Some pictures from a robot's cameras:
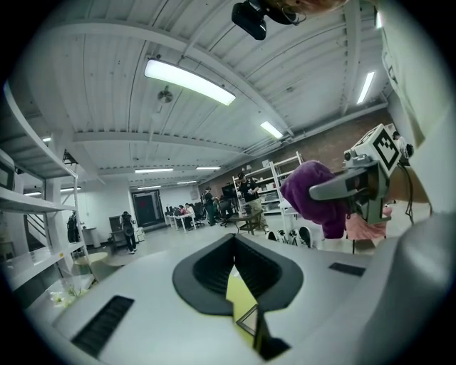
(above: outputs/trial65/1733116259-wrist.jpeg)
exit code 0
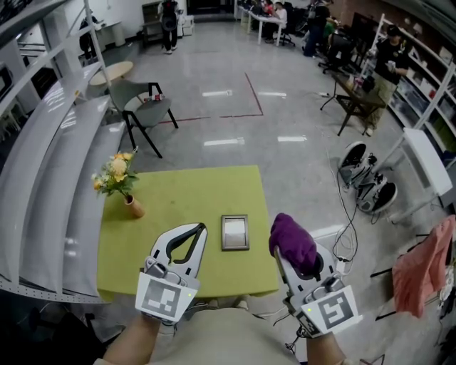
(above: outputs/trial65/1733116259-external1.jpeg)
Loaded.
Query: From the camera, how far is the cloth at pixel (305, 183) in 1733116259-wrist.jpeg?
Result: 0.15 m.
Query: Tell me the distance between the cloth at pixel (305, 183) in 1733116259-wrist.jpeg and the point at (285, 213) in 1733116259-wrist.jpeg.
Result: 2.23 m.
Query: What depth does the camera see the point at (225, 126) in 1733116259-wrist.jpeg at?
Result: 2.56 m.
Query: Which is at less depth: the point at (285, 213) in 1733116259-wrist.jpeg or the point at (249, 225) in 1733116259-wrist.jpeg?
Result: The point at (285, 213) in 1733116259-wrist.jpeg.
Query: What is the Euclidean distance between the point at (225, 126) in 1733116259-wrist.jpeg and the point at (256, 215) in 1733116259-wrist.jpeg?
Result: 2.31 m.
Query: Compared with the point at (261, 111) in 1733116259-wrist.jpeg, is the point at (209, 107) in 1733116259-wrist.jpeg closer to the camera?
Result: Yep.
